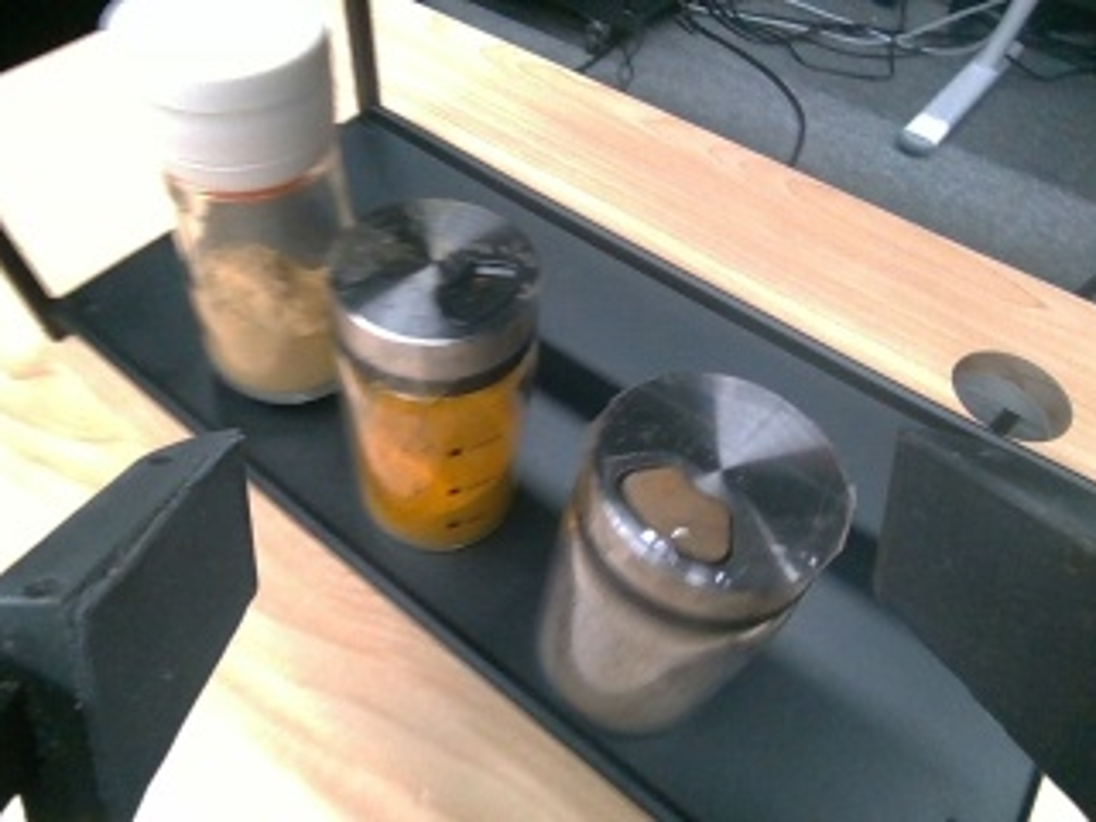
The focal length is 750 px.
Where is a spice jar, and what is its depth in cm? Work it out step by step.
Location: (436, 268)
Endpoints: (340, 373), (529, 373)
Size in the image = 529 − 340 = 189 px
Actual size ≈ 5.0 cm
Depth = focal length × actual size / size in the image = 750 × 5.0 / 189 = 19.8 cm
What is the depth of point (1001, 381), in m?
0.329
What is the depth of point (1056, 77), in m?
1.825
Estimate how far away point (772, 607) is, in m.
0.148
